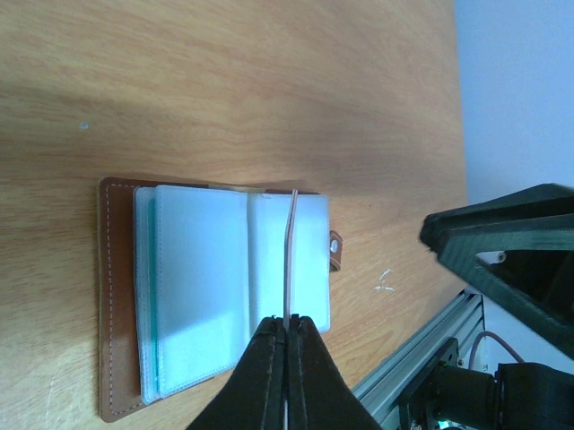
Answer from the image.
1. Judge whether the surface at (457, 99) lies more than 100 centimetres away from the camera. (Y/N)
N
2. What's the additional depth of the surface at (305, 167) compared with the surface at (533, 203) in centimetres? Answer in a sentence.
Measured from the camera, the surface at (305, 167) sits behind the surface at (533, 203) by 9.8 centimetres.
3. Which has more distance from the camera: the surface at (432, 347) or the surface at (43, 245)? Answer in a sentence.
From the camera's viewpoint, the farther of the surface at (43, 245) and the surface at (432, 347) is the surface at (432, 347).
4. depth of the surface at (221, 245)
In centimetres, please. Answer in a sentence.
Measured from the camera, the surface at (221, 245) is 18.4 centimetres away.
5. How far are the surface at (509, 46) and the surface at (457, 99) from each other in centimetres? Answer in a sentence.
From the surface at (509, 46) to the surface at (457, 99) it is 12.9 centimetres.
6. Camera distance of the surface at (509, 46) in centimetres? Answer in a sentence.
The scene depth at the surface at (509, 46) is 61.2 centimetres.
7. If I drew a straight line from the surface at (43, 245) to the surface at (533, 203), how long would it be in centimetres? Answer in a sentence.
The surface at (43, 245) and the surface at (533, 203) are 21.3 centimetres apart.
8. The surface at (305, 167) is how far from the surface at (221, 245) in centimetres? Answer in a sentence.
The Euclidean distance from the surface at (221, 245) to the surface at (305, 167) measures 10.6 centimetres.
